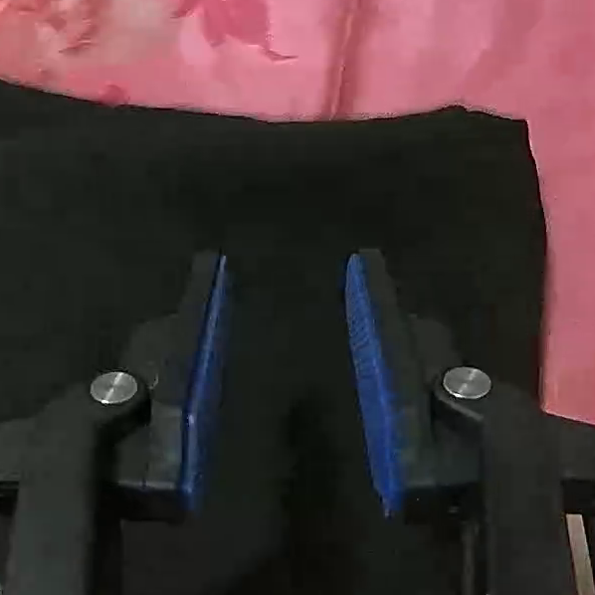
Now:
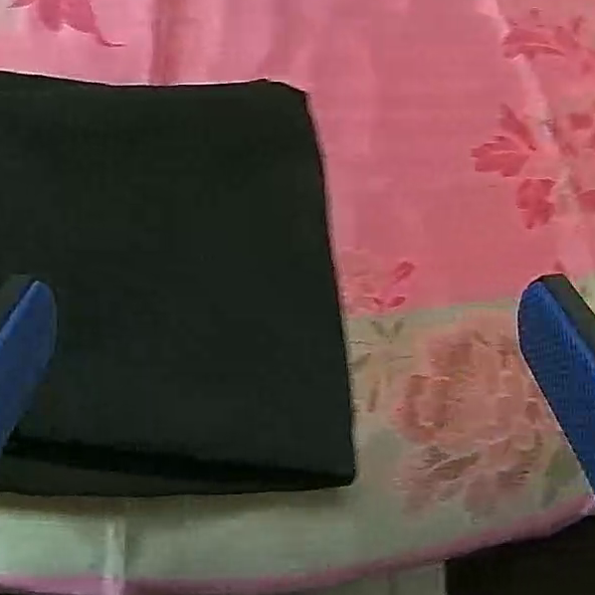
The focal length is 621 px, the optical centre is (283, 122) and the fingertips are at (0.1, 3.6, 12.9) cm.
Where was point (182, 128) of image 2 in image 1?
[347, 180]
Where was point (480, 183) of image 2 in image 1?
out of view
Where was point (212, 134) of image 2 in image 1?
[390, 183]
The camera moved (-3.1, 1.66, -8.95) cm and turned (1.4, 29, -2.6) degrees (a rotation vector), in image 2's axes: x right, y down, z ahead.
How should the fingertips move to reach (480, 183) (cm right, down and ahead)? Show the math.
Same point in image 1: out of view, so can't triangulate
Depth by eye: about 29.9 cm
Right of the camera: about 9.8 cm
Down from the camera: about 3.1 cm
From the fingertips = (right, down, depth) - fingertips = (9.8, 3.1, 29.9) - (0.1, 3.6, 12.9) = (9.7, -0.5, 17.0) cm
Between the fingers? no
